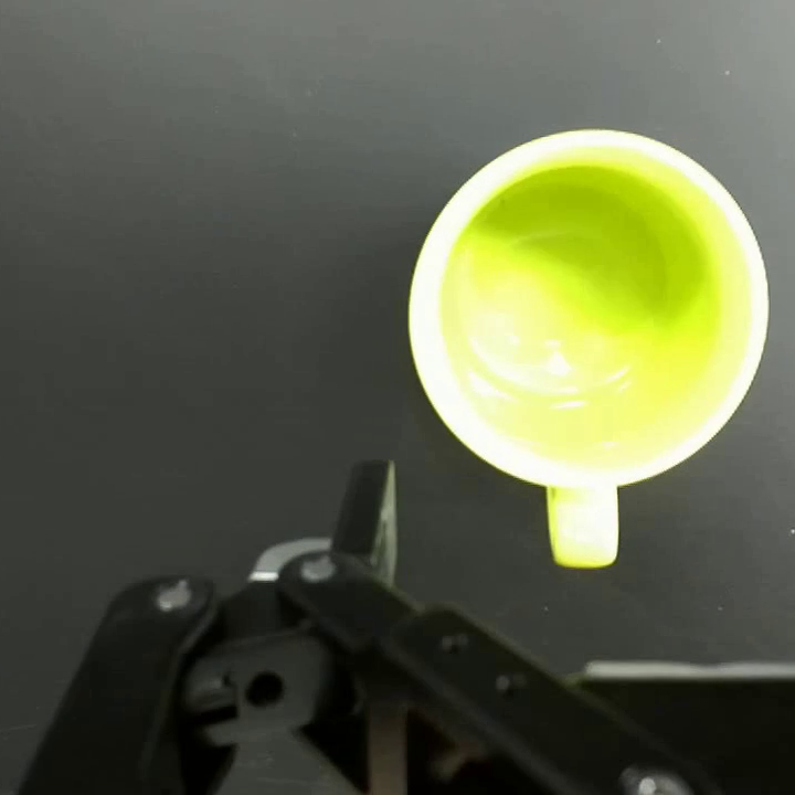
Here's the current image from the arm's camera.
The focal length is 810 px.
From the image, the width of the mug is estimated at 8.6 cm.
Measured from the camera, the mug is 28.7 cm away.
